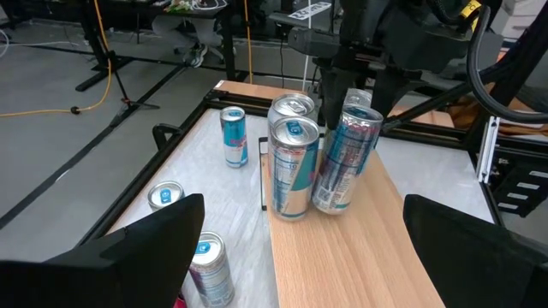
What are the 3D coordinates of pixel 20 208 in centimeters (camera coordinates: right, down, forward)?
(-147.4, 29.7, 157.7)

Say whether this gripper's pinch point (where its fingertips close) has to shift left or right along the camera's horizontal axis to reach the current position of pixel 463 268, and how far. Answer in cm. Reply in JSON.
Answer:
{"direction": "right", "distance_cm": 4.2}

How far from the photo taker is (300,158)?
0.298 metres

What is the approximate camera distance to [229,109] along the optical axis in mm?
588

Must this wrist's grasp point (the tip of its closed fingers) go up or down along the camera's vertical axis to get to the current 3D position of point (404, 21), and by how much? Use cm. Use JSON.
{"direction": "up", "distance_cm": 13.2}

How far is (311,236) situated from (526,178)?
684mm

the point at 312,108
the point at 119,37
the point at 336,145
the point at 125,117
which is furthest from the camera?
the point at 119,37

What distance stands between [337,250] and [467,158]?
0.538 metres

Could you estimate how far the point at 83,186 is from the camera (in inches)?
67.07

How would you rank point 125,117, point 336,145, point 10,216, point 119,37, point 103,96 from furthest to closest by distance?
point 119,37
point 103,96
point 125,117
point 10,216
point 336,145

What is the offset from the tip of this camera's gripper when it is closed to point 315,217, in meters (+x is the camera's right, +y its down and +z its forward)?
(0.043, 0.063, 0.265)

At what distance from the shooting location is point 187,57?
2.899m

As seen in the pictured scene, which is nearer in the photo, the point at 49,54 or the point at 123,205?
the point at 123,205

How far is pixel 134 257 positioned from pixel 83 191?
1978mm

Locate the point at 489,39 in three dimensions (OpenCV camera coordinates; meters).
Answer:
(0.837, -0.460, 1.077)

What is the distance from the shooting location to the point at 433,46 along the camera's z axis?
21.8 centimetres

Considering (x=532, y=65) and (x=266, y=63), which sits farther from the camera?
(x=266, y=63)

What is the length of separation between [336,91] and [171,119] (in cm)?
214.7

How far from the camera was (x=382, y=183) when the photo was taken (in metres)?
0.421

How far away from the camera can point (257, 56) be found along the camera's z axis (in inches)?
118.91

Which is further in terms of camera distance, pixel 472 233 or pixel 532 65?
pixel 532 65

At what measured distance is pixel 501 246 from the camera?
0.211 feet

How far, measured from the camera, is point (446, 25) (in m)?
0.224

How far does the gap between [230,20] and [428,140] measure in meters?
1.890

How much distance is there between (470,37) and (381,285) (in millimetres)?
260

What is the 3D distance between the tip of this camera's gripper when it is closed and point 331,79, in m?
0.204

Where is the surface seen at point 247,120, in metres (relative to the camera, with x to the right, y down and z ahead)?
(-0.083, -0.104, 0.789)
